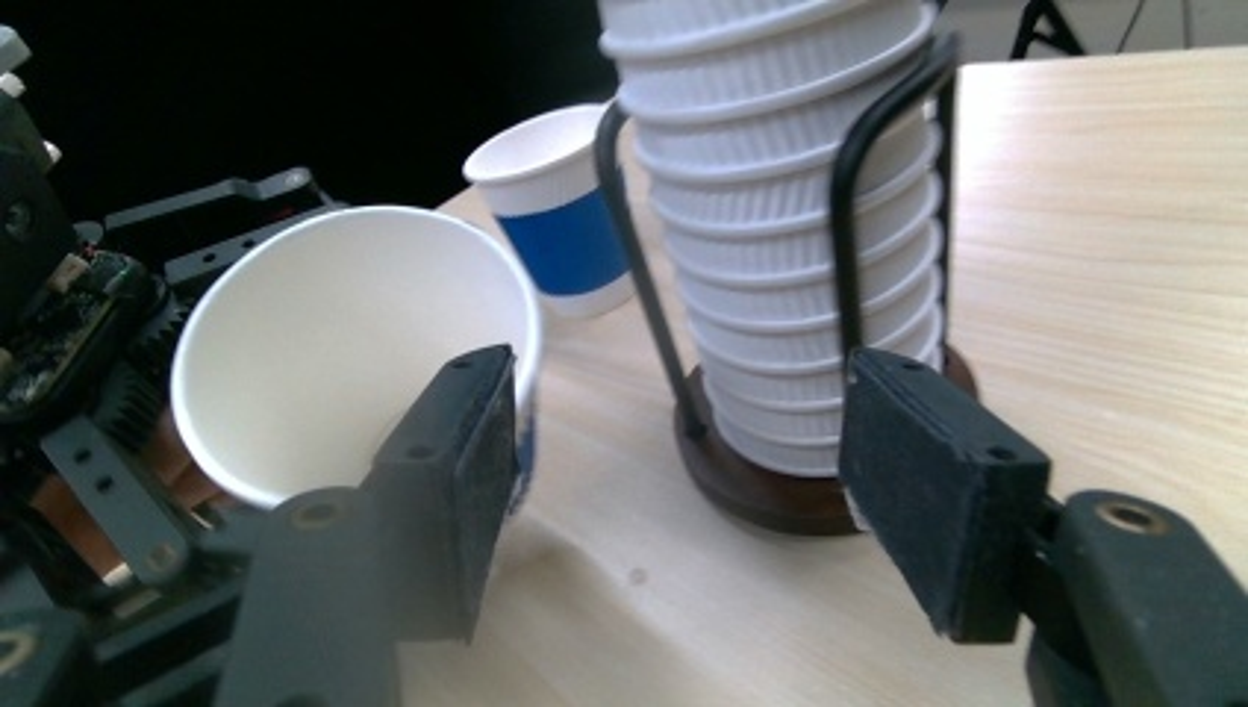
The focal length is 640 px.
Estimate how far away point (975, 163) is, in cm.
35.2
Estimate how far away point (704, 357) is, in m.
0.208
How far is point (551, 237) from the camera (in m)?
0.312
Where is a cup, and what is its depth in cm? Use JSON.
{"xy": [531, 169], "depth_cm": 28.6}
